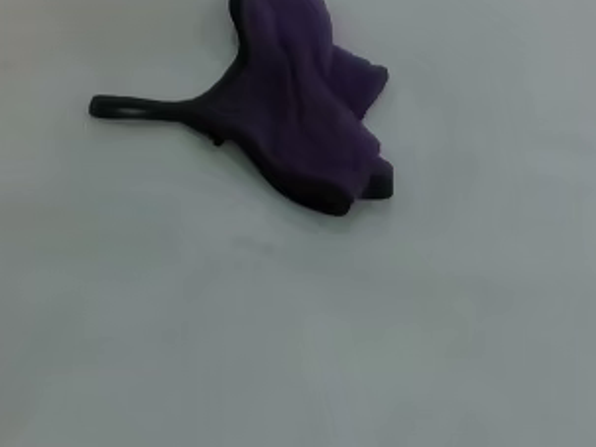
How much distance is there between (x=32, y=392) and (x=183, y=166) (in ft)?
0.456

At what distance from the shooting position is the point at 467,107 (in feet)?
2.035

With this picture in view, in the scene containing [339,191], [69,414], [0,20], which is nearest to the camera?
[69,414]

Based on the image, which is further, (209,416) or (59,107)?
(59,107)

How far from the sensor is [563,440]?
516 millimetres

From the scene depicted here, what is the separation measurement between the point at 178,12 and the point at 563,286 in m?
0.250

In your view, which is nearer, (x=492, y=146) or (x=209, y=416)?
(x=209, y=416)

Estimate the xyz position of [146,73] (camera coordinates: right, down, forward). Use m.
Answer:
(-0.078, -0.077, 0.620)

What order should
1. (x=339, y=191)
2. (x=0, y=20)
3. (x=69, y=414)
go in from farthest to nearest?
(x=0, y=20) > (x=339, y=191) > (x=69, y=414)

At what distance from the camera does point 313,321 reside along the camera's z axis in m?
0.542

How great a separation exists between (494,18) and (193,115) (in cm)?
17.6

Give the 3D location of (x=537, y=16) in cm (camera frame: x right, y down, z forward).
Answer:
(12.9, -11.1, 66.0)

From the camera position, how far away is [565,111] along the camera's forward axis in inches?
24.50

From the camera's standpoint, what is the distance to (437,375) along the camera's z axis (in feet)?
1.738

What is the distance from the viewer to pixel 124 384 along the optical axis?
51.8 centimetres

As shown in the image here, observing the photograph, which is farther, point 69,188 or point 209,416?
point 69,188

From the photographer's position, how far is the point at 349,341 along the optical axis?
53.7cm

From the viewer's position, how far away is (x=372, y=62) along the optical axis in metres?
0.634

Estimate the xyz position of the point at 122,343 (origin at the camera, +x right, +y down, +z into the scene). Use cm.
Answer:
(-7.8, 5.3, 52.9)

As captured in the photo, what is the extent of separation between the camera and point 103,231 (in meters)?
0.563

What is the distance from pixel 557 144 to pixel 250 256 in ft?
0.556

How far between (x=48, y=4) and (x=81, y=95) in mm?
65

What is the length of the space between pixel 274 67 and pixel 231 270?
11.4 centimetres
